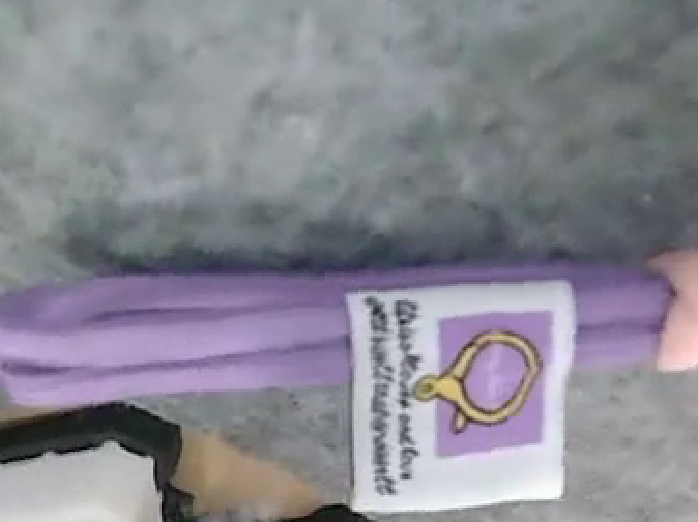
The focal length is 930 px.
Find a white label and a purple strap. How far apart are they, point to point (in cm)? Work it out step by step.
White label: at (458, 367), depth: about 12.6 cm
Purple strap: at (104, 338), depth: about 13.2 cm
Offset in the image plane: about 4.9 cm
Depth offset = 13.2 - 12.6 = 0.6 cm
Distance = sqrt(offset in the image plane^2 + depth offset^2) = sqrt(4.9^2 + 0.6^2) = 4.9 cm
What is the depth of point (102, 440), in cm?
18.1
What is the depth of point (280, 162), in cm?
11.8
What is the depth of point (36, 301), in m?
0.133
